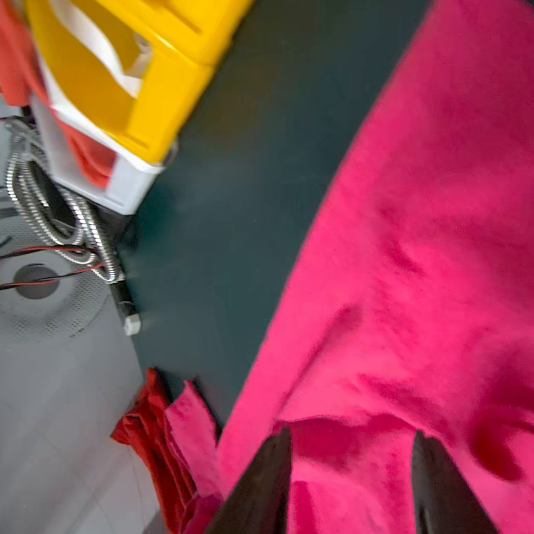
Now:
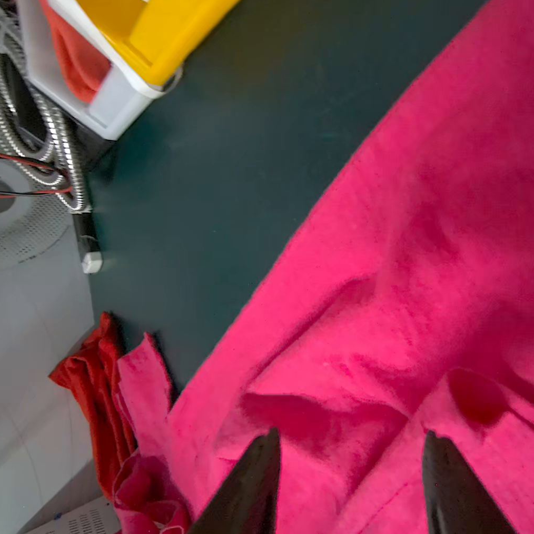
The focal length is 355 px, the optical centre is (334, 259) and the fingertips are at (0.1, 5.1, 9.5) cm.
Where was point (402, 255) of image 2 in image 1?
[376, 281]
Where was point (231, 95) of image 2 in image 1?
[221, 157]
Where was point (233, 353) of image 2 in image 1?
[260, 387]
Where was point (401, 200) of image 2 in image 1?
[368, 234]
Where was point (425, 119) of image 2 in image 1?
[375, 161]
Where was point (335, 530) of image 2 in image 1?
out of view
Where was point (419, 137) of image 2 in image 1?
[373, 177]
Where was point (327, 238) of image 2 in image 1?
[317, 274]
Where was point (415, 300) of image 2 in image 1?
[396, 318]
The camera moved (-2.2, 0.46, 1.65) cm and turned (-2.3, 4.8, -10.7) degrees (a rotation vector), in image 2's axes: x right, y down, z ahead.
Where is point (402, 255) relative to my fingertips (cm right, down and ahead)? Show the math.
Same point in image 1: (376, 281)
Lens distortion: small
With the camera's turn undone = (376, 281) rotated by (2.3, -4.8, 10.7) degrees = (343, 271)
Disparity in x = 343 - 402 = -59 px
Pixels from centre = 343 - 334 = 9 px
Depth = (focal length * move right - pixels from centre * move ahead) / disparity = (355 * (-2.2) - 9 * 1.65) / (-59) = (-781 - 14.85) / (-59) = -795.85 / (-59) = 13.5 cm
Right of the camera = (x - centre x) * depth / focal length = (402 - 334) * 13.5 / 355 = 2.6 cm
Down from the camera = (y - centre y) * depth / focal length = (255 - 259) * 13.5 / 355 = -0.2 cm
From the fingertips = (right, down, depth) - fingertips = (2.6, -0.2, 13.5) - (0.1, 5.1, 9.5) = (2.5, -5.3, 4.0) cm
If I closed now, would that point be between the fingertips? no
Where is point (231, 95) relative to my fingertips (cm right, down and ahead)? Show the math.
Same point in image 1: (221, 157)
Lens distortion: small, but non-square pixels can throw off triangulation
Depth by eye ~ 23.6 cm
Right of the camera ~ -6.9 cm
Down from the camera ~ -10.2 cm
From the fingertips = (right, down, depth) - fingertips = (-6.9, -10.2, 23.6) - (0.1, 5.1, 9.5) = (-7.0, -15.3, 14.1) cm
If I closed now, would that point be between the fingertips? no
